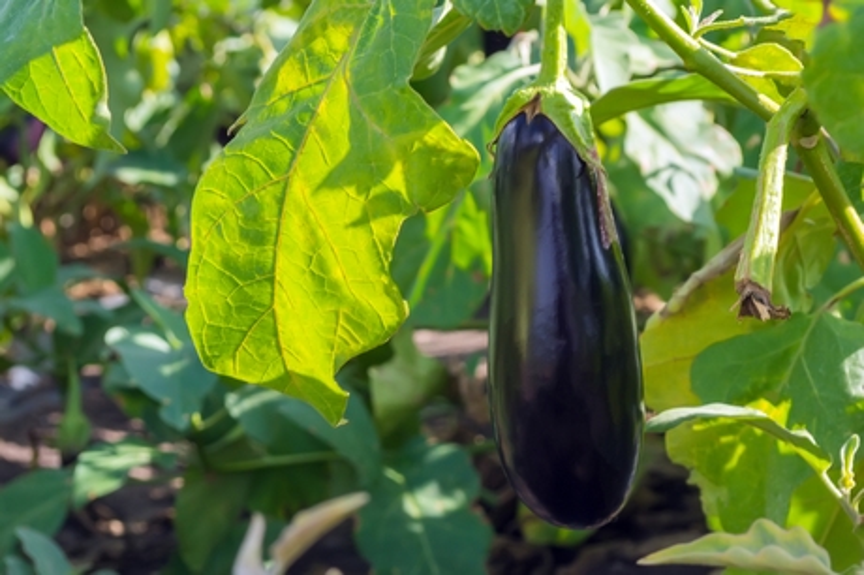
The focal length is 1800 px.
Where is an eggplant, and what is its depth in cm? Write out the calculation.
Pixel: (560, 335)
Endpoints: (538, 113), (583, 527)
Apparent span = √((583 − 538)² + (527 − 113)²) = 416 px
True span ≈ 18.2 cm
Depth = focal length × true span ÷ apparent span = 1800 × 18.2 ÷ 416 = 78.8 cm
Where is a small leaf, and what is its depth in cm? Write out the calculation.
Pixel: (746, 418)
Endpoints: (654, 416), (827, 453)
Apparent span = √((827 − 654)² + (453 − 416)²) = 177 px
True span ≈ 8.0 cm
Depth = focal length × true span ÷ apparent span = 1800 × 8.0 ÷ 177 = 81.4 cm
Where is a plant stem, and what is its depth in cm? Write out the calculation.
Pixel: (767, 215)
Endpoints: (750, 316), (789, 94)
Apparent span = √((789 − 750)² + (316 − 94)²) = 225 px
True span ≈ 9.0 cm
Depth = focal length × true span ÷ apparent span = 1800 × 9.0 ÷ 225 = 72.0 cm
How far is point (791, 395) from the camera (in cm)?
90.3
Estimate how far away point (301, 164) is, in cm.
79.4
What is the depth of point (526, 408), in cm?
78.9
